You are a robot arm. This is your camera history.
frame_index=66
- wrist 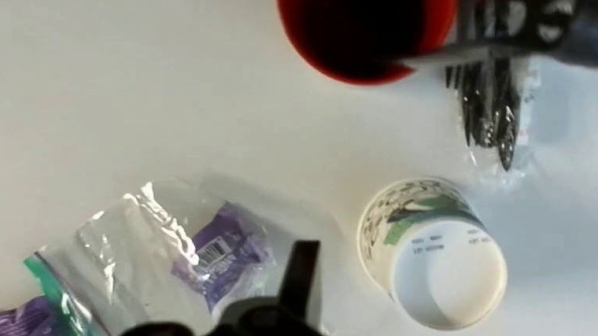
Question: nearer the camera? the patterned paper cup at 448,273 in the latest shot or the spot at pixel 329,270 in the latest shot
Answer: The patterned paper cup at 448,273 in the latest shot

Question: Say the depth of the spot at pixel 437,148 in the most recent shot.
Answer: 40 cm

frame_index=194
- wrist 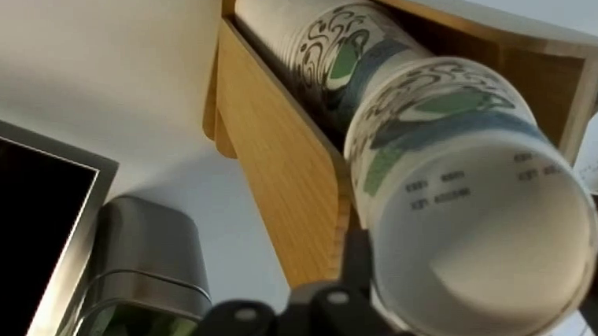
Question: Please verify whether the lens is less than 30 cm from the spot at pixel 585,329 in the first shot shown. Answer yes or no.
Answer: No

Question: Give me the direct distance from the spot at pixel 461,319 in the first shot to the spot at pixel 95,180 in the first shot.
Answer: 26 cm

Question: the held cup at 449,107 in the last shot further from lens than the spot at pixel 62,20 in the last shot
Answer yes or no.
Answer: No

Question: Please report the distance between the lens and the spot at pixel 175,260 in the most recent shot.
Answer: 62 cm

